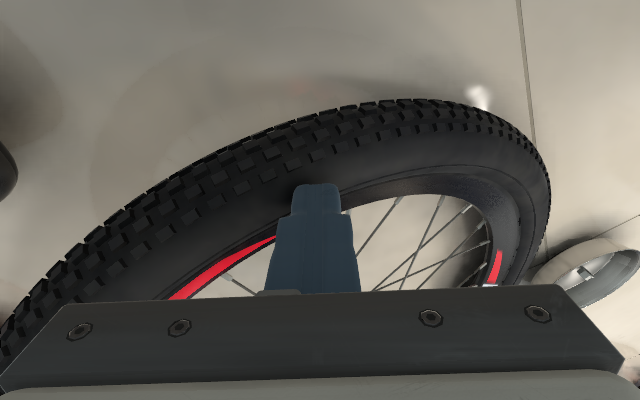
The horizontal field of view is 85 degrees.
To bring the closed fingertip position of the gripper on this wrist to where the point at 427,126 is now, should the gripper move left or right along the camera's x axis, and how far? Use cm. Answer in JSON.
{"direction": "right", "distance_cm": 6.0}

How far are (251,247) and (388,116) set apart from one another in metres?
0.103

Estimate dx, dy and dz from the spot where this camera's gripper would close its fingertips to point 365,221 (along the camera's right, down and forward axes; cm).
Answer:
(4.8, 2.1, 19.5)

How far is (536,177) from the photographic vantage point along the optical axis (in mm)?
276

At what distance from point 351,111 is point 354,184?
0.038 metres

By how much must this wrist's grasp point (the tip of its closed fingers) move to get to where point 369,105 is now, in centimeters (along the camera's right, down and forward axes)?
(2.8, -5.2, 2.3)

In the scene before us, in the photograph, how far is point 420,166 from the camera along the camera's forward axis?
0.651 feet

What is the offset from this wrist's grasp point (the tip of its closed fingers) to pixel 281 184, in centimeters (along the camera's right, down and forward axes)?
(-1.7, -0.9, -0.2)

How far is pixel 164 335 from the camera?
69 millimetres

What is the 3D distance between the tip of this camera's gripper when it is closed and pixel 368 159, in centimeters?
3.6

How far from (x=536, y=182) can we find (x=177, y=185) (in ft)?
0.886

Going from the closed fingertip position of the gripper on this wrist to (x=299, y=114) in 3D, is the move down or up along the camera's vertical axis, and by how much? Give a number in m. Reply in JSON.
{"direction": "up", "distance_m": 0.066}

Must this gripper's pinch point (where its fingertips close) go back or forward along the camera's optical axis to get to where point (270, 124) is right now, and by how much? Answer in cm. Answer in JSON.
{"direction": "forward", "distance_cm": 10.0}

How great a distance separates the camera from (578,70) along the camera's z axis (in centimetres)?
29.5

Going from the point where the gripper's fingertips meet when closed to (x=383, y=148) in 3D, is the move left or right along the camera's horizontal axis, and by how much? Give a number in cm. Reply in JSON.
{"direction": "right", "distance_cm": 3.4}

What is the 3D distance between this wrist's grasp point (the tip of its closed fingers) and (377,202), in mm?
190

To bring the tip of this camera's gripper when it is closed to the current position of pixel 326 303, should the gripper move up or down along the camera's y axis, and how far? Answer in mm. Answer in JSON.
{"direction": "down", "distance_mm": 21}

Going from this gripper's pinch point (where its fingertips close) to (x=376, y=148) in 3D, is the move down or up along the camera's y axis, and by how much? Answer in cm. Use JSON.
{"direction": "up", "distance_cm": 2.8}

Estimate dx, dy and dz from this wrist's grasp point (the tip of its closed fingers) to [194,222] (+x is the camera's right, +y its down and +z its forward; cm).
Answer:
(-5.4, 0.9, -1.0)

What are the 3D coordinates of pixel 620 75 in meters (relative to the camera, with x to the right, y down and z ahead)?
(0.268, -0.111, 0.309)
